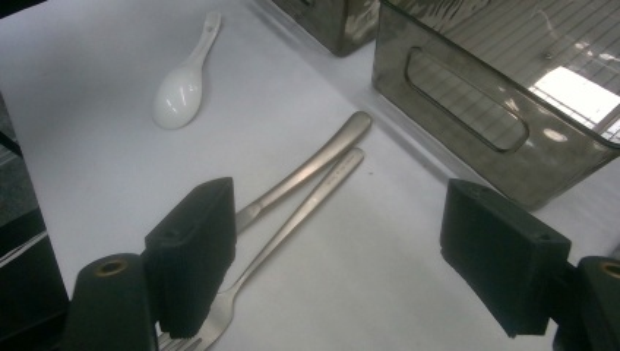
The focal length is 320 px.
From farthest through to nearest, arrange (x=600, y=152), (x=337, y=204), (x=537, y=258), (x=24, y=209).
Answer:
1. (x=24, y=209)
2. (x=337, y=204)
3. (x=600, y=152)
4. (x=537, y=258)

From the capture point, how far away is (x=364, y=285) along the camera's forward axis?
18.9cm

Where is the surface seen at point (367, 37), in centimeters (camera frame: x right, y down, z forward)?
(5.1, -12.1, 27.6)

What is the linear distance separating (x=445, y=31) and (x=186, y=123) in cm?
23.7

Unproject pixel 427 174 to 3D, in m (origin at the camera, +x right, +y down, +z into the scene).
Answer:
(0.081, -0.001, 0.219)

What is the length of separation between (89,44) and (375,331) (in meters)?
0.360

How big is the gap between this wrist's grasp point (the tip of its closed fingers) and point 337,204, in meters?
0.103

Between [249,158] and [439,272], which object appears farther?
[249,158]

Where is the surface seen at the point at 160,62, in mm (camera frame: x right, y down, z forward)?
(-138, -105, 293)

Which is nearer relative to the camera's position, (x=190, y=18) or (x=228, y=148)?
(x=228, y=148)

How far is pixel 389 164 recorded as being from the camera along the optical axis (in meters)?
0.226

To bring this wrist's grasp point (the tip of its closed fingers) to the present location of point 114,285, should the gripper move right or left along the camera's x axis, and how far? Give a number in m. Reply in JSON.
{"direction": "left", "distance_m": 0.045}

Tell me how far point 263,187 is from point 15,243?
0.914ft

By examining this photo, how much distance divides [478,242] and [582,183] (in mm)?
184

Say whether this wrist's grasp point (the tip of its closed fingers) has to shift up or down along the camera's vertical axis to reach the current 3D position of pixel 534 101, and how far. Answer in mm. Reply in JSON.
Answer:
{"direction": "up", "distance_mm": 42}

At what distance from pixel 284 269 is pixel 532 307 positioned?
14.5cm

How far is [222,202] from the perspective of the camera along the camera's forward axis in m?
0.087

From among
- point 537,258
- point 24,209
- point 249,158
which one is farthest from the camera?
point 24,209

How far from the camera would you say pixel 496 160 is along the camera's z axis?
192 millimetres

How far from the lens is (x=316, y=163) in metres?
0.226

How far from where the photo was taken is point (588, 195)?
20.3 centimetres

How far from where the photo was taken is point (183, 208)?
0.079 metres

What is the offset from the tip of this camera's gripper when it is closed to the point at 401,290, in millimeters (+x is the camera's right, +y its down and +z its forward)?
(45, 61, 73)

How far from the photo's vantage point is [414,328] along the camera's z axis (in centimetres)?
17.6

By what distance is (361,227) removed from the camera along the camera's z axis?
0.205m
